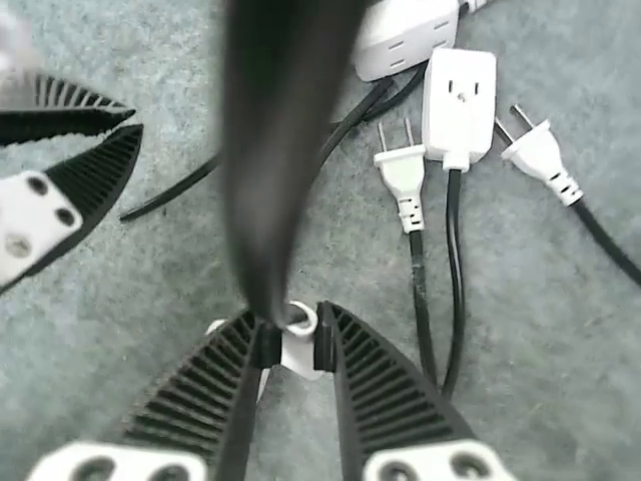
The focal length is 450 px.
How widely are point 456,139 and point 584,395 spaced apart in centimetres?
12.7

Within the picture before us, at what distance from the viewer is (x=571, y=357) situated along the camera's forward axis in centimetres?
20.6

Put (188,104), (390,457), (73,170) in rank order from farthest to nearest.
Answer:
1. (188,104)
2. (73,170)
3. (390,457)

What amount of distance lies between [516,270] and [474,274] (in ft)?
0.065

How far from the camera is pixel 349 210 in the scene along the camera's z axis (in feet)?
0.766

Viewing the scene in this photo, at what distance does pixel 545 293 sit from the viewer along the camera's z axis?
215 millimetres

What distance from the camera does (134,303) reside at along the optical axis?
0.218 meters

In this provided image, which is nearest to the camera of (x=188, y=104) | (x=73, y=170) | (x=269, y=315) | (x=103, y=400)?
(x=269, y=315)

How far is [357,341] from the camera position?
0.364 ft

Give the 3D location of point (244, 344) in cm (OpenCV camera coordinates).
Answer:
(-1.7, 2.6, 10.9)

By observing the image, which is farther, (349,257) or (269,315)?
(349,257)

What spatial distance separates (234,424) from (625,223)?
0.215 m

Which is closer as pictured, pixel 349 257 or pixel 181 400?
pixel 181 400

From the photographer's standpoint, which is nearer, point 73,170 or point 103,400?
point 73,170

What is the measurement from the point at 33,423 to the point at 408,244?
0.190 m

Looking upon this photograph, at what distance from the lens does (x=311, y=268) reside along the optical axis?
0.224 meters

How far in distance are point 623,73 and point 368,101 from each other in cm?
13.5

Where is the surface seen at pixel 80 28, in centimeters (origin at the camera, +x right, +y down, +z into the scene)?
(-14.0, -12.4, 27.2)

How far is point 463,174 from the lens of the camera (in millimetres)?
237

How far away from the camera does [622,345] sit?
8.15 inches

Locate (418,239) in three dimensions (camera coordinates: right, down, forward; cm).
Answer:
(5.0, 0.2, 22.3)

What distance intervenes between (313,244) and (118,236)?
0.098 meters

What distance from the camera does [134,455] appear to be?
0.239ft
